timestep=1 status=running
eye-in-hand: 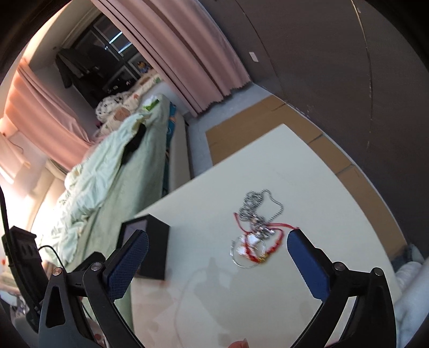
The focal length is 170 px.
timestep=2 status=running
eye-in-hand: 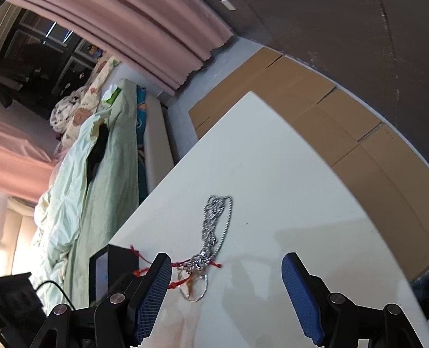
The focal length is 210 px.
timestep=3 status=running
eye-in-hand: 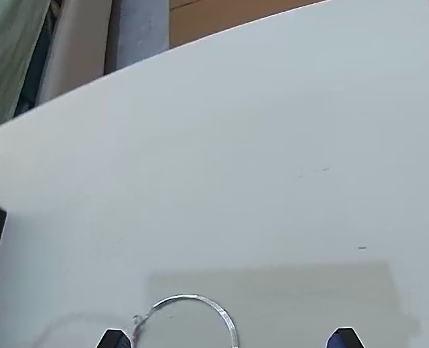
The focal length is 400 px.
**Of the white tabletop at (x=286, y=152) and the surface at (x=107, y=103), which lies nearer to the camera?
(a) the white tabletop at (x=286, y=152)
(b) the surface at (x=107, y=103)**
(a)

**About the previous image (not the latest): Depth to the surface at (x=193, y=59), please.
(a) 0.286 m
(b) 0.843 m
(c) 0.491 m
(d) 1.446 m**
(d)

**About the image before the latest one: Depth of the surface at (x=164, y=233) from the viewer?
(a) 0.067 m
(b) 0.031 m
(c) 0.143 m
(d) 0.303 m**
(d)

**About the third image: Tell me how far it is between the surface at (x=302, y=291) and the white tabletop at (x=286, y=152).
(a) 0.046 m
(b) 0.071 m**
(b)

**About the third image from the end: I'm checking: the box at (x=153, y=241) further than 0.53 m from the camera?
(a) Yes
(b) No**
(b)

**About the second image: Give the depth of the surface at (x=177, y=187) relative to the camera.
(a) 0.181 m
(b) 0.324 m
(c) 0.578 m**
(b)

